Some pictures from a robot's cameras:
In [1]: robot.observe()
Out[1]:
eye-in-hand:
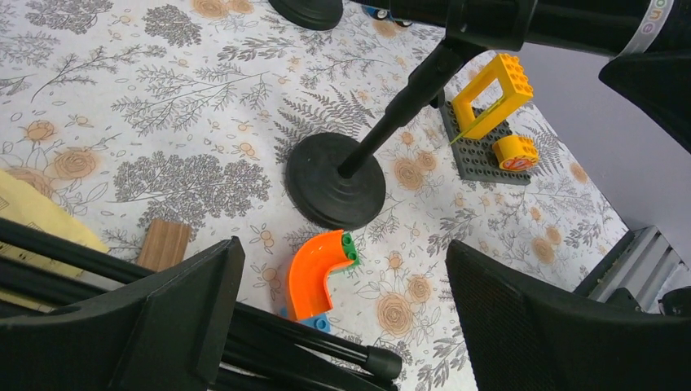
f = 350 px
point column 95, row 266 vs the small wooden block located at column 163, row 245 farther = the small wooden block located at column 163, row 245
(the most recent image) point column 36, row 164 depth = 27.2 cm
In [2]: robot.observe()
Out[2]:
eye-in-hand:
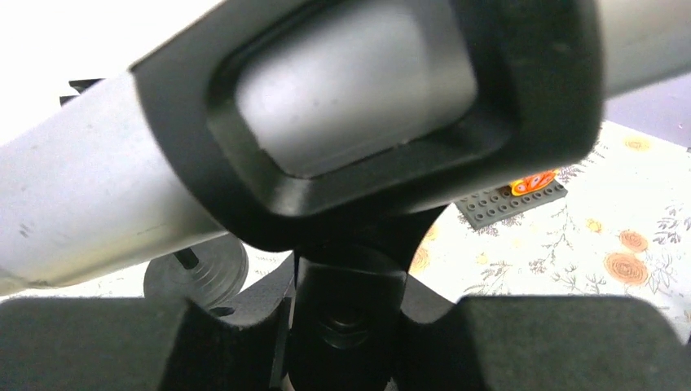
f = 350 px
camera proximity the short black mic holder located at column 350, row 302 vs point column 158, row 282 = the short black mic holder located at column 350, row 302
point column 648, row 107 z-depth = 51.9 cm
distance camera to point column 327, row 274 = 7.5 cm
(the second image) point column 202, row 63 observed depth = 4.9 cm
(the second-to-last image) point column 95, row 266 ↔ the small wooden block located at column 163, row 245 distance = 6.5 cm
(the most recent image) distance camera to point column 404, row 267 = 7.8 cm
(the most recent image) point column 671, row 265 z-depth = 35.5 cm
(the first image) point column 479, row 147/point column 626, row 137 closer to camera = point column 479, row 147
